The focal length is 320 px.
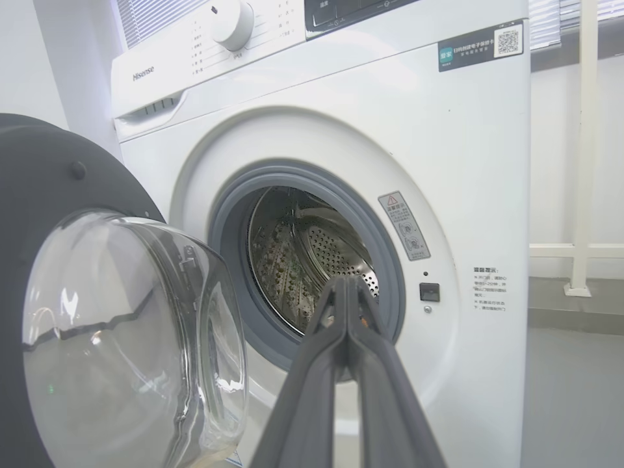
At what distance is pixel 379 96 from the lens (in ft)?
0.99

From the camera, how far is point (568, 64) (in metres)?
0.79

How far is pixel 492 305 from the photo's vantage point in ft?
0.98

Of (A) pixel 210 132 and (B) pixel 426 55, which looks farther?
(A) pixel 210 132

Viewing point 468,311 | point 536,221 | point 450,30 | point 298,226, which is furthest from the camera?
point 536,221

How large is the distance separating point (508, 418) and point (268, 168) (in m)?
0.40

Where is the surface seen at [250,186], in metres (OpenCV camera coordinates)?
(-0.081, -0.064, 0.432)

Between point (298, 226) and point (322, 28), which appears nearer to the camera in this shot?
point (322, 28)

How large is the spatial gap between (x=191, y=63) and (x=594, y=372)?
1.05 metres

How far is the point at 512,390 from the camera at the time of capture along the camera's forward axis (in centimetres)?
31.0

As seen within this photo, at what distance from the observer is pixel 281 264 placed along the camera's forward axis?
0.75 m

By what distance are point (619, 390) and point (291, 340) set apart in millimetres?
750

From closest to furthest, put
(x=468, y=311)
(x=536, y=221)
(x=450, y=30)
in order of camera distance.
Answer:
(x=450, y=30) < (x=468, y=311) < (x=536, y=221)

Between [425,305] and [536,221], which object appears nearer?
[425,305]

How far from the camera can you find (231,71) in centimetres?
38.8

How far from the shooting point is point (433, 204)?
30.0 centimetres

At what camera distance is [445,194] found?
29.2cm

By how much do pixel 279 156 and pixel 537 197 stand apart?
0.89 meters

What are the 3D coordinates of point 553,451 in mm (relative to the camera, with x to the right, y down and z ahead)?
(461, 418, 553)

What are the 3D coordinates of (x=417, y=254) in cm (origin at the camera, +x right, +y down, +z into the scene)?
(11.6, 2.3, 34.1)

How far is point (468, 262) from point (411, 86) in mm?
175

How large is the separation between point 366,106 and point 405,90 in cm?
4.0

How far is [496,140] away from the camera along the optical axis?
25.7 centimetres
